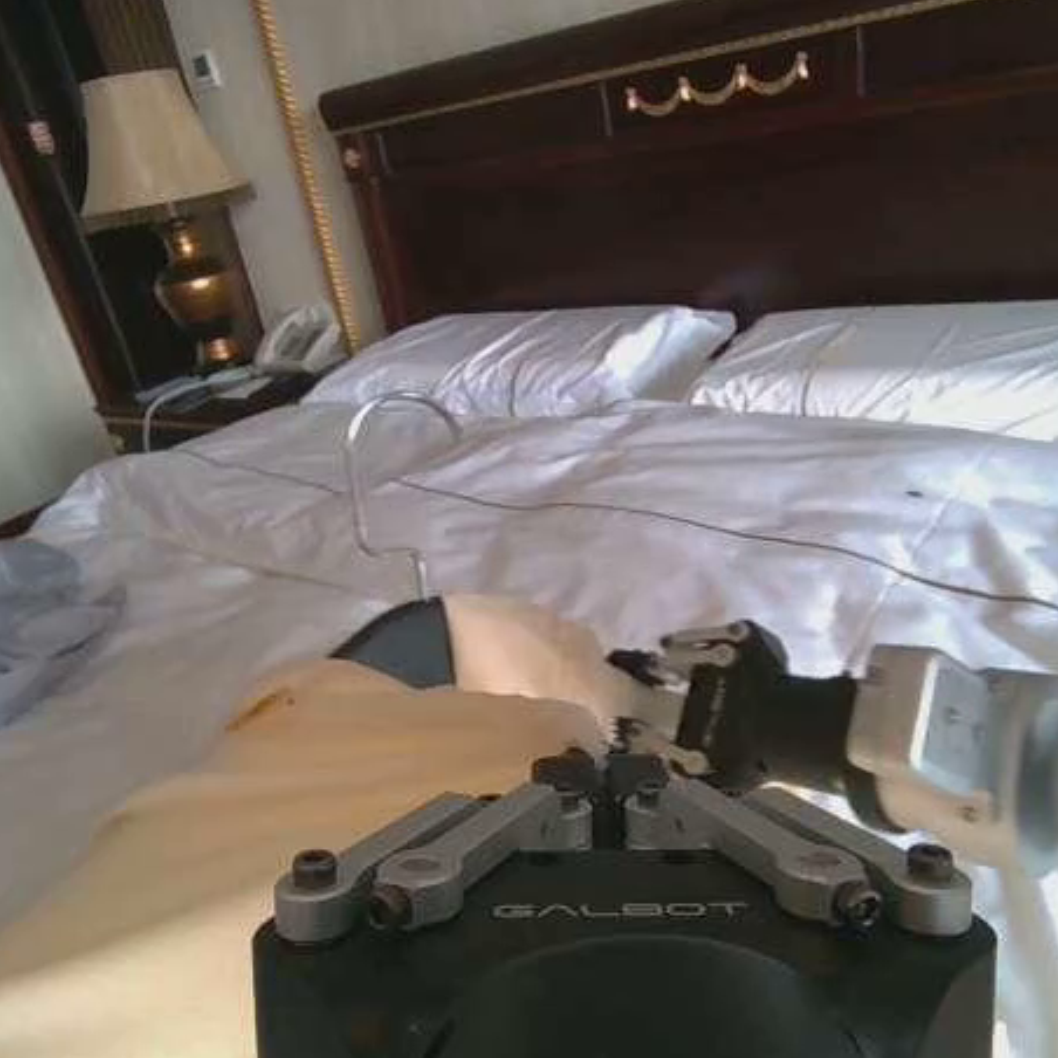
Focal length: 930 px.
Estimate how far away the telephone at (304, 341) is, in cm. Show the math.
True size ≈ 22.2 cm
Edge pixels: (255, 355), (341, 331)
Size in pixels = sqrt((341 - 255)^2 + (355 - 331)^2) = 89 px
Distance = focal length * true size / size in pixels = 930 * 22.2 / 89 = 232.0 cm
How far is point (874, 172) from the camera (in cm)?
151.6
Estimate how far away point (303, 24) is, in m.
2.130
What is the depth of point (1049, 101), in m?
1.332
